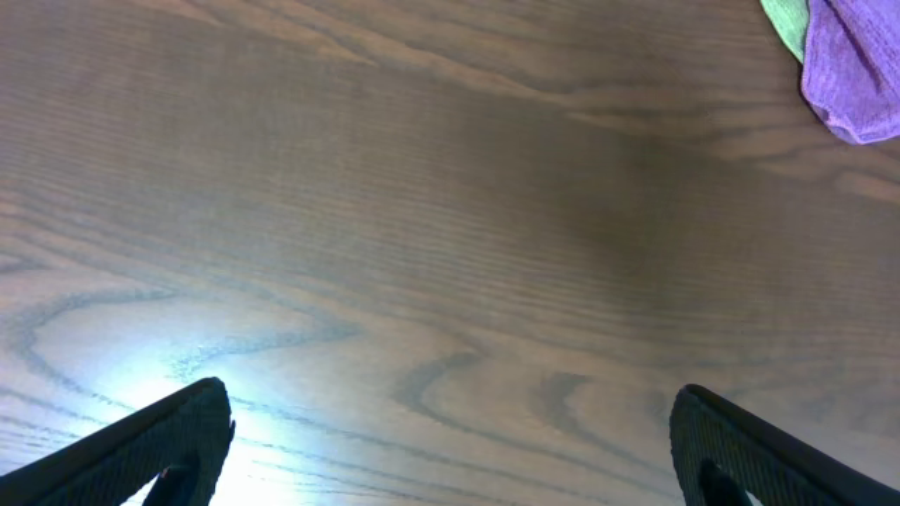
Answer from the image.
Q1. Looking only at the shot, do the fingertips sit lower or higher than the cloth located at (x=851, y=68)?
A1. lower

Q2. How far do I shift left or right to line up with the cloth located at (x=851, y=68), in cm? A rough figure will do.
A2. 31 cm to the right

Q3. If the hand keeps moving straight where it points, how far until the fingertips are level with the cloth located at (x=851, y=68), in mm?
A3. 308 mm

